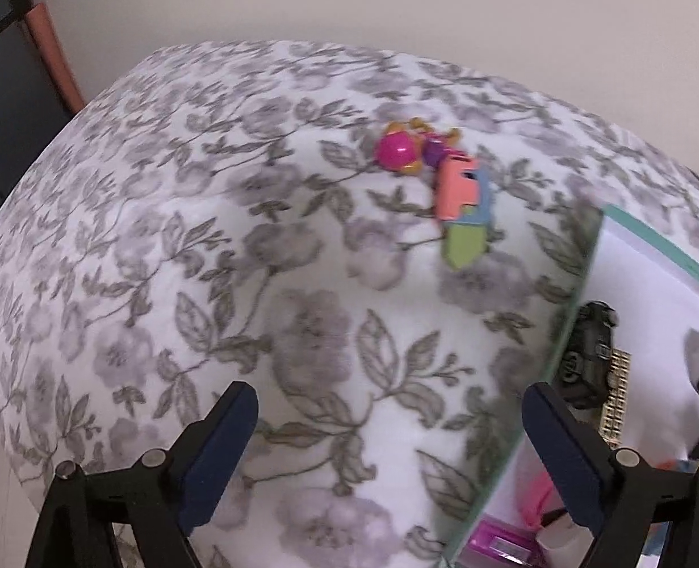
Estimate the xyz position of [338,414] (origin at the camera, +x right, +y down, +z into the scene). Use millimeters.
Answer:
(-8, 82, 210)

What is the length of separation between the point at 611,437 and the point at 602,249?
0.519 feet

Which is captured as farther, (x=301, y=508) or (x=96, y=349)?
(x=96, y=349)

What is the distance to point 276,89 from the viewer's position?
390 mm

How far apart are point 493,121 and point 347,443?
339mm

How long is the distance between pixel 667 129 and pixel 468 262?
385mm

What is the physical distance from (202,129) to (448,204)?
307mm

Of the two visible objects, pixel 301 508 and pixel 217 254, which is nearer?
pixel 301 508

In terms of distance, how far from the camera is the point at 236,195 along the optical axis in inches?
12.02

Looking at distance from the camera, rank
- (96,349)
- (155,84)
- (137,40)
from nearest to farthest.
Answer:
(96,349) < (155,84) < (137,40)

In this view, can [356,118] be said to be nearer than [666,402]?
No

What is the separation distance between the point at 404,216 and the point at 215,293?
0.530 ft

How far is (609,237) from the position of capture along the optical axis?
0.793 ft

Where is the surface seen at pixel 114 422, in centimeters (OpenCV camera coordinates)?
(-19.0, 10.7, 21.6)

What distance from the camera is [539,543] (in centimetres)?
13.0

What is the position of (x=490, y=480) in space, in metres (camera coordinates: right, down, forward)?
(0.082, 0.119, 0.174)

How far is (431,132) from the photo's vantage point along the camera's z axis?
0.29m

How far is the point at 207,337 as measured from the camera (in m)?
0.24

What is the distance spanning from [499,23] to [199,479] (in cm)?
50.7

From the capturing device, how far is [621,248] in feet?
0.77

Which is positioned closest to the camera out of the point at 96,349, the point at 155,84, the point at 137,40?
the point at 96,349

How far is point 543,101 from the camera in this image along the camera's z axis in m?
0.34

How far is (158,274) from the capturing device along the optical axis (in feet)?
0.90
